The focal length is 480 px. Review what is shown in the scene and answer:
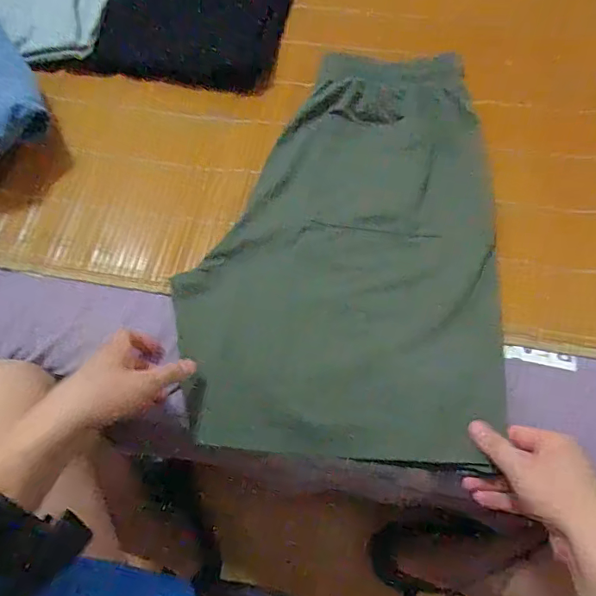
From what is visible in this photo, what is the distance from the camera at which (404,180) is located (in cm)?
59.0

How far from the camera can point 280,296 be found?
548 mm

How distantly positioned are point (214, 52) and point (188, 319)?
0.453 metres

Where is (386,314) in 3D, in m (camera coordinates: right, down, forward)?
(0.098, 0.019, 0.539)

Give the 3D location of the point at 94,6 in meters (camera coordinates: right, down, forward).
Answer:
(-0.299, -0.427, 0.706)

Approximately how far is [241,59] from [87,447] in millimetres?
602

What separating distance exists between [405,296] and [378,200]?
12.6cm

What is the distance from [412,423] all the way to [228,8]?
0.647 metres

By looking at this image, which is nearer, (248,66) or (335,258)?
(335,258)

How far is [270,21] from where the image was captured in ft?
2.418

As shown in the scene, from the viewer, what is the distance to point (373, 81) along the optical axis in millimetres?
621

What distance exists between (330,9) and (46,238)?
54.5 centimetres

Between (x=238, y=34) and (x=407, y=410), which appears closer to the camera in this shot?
(x=407, y=410)

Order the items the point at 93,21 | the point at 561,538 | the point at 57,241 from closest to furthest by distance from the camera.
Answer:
1. the point at 561,538
2. the point at 57,241
3. the point at 93,21

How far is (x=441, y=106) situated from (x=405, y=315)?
269 mm

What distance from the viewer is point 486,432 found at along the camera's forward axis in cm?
44.7

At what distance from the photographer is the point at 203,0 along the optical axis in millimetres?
727

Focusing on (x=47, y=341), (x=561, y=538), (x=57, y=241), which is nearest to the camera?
(x=561, y=538)

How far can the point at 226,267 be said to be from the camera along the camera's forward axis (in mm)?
529

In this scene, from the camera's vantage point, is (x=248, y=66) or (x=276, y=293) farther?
(x=248, y=66)

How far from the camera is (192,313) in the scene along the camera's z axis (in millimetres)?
513

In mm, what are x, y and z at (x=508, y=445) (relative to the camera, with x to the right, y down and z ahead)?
(185, 130, 433)

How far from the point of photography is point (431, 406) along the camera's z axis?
1.694ft
